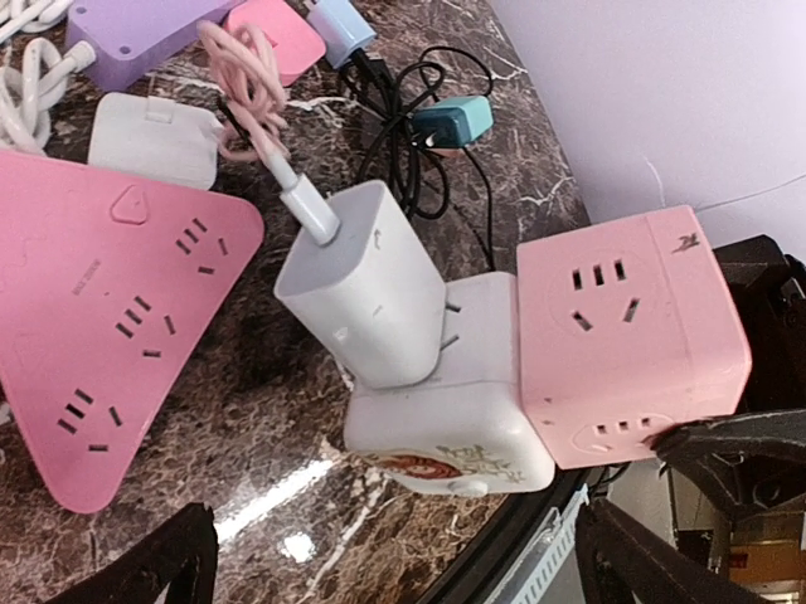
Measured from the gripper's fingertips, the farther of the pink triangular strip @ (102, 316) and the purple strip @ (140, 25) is the purple strip.
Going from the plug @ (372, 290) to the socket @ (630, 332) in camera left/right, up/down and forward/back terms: 6.4 centimeters to the right, 1.0 centimeters down and 0.1 centimeters back.
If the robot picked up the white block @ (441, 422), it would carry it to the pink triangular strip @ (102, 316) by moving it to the left in the frame.
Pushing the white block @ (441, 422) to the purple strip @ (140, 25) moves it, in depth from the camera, farther
